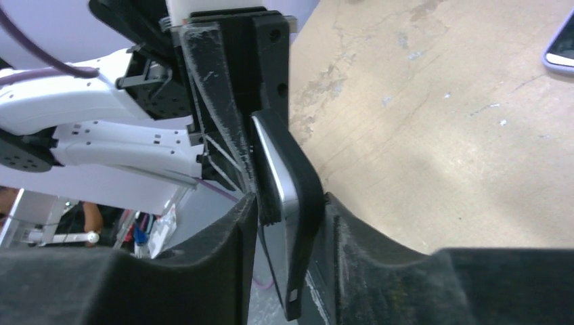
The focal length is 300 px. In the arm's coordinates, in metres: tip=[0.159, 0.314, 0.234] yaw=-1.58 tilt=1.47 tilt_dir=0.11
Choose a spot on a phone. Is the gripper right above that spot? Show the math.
Phone: at (558, 52)
Spot straight below the gripper: (289, 197)
Gap right in the picture ≈ 0.128 m
Gap up in the picture ≈ 0.154 m
Picture right, in the arm's axes = (cos(yaw), sin(yaw)) = (cos(-1.58), sin(-1.58)) = (-0.009, -1.000)
Picture up, in the arm's axes = (-sin(yaw), cos(yaw)) = (1.000, -0.009)
Move = gap right * picture right + gap up * picture up = 0.128 * (-0.009, -1.000) + 0.154 * (1.000, -0.009) = (0.153, -0.129) m
Goal = tip + move = (0.159, 0.314) + (0.153, -0.129) = (0.312, 0.185) m
Length of the move = sqrt(0.153^2 + (-0.129)^2) = 0.200 m
Lined up (within 0.02 m)? 0.200 >= 0.02, so no
